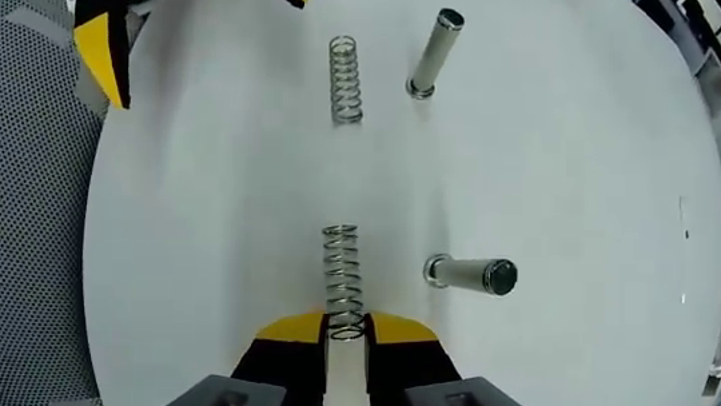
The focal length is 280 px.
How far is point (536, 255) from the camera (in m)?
0.127
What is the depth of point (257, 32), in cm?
16.4
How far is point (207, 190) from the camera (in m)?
0.137
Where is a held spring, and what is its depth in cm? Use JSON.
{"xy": [342, 262], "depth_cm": 12.7}
